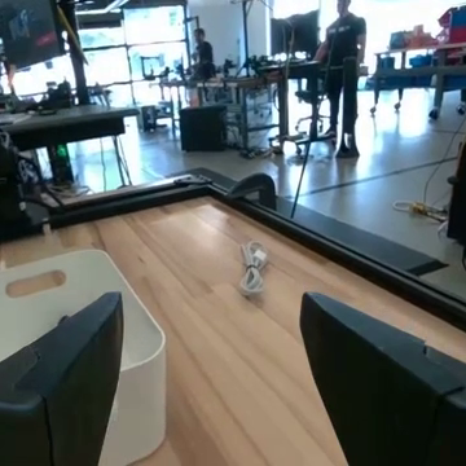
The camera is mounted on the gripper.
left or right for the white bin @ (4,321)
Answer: left
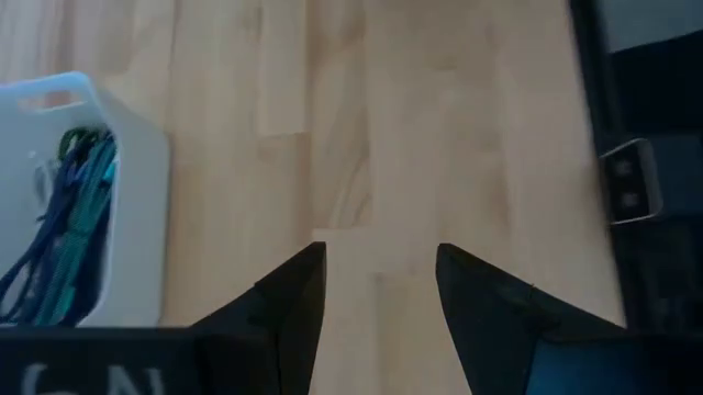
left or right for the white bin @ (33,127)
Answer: left
